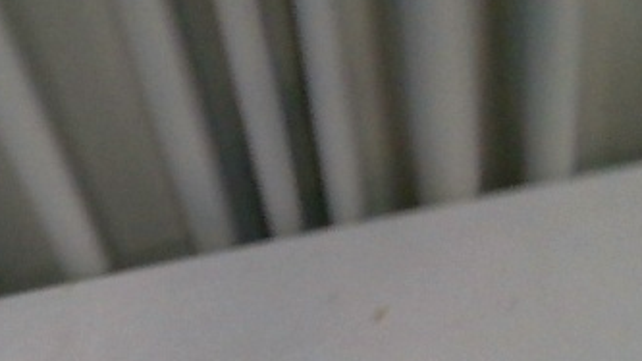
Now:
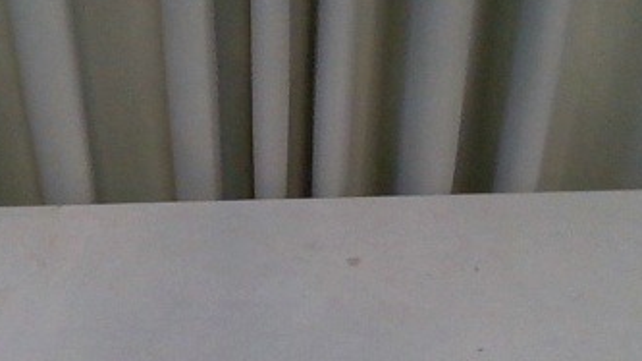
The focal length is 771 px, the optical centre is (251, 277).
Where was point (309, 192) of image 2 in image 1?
[325, 216]
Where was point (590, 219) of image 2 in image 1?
[637, 205]
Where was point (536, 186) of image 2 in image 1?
[572, 168]
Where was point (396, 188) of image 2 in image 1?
[418, 196]
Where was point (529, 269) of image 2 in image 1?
[572, 292]
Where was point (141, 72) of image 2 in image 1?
[128, 126]
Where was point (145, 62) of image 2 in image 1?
[130, 116]
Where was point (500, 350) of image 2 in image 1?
out of view
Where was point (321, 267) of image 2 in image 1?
[347, 325]
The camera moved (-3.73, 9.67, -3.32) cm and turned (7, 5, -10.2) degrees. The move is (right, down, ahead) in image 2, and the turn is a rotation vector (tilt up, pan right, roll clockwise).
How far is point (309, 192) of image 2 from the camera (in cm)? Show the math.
In image 1: (325, 216)
Lens distortion: small
Without the rotation = (325, 216) rotated by (-7, -5, 10.2) degrees = (259, 318)
Disparity in y = 318 - 192 = 126 px
Pixels from centre = 318 - 277 = 41 px
Depth = (focal length * move down - pixels from centre * move ahead) / disparity = (771 * 9.67 - 41 * (-3.32)) / 126 = (7455.57 - (-136.12)) / 126 = 7591.69 / 126 = 60.3 cm
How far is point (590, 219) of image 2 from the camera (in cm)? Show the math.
In image 1: (637, 205)
Lens distortion: small
Without the rotation = (637, 205) rotated by (-7, -5, 10.2) degrees = (555, 361)
Disparity in y = 361 - 219 = 142 px
Pixels from centre = 361 - 277 = 84 px
Depth = (focal length * move down - pixels from centre * move ahead) / disparity = (771 * 9.67 - 84 * (-3.32)) / 142 = (7455.57 - (-278.88)) / 142 = 7734.45 / 142 = 54.5 cm
